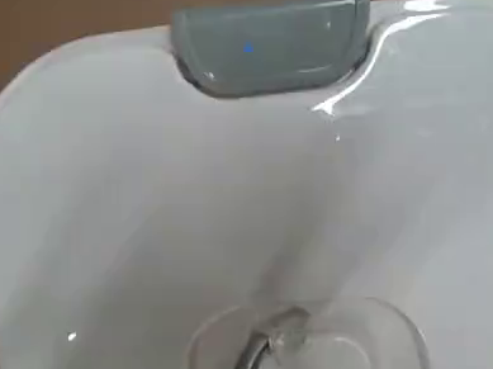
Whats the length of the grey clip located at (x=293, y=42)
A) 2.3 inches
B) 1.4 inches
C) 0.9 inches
A
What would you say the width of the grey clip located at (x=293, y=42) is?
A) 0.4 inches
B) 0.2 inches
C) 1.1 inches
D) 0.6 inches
C
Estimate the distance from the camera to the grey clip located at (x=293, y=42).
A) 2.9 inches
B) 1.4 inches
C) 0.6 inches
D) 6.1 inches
D
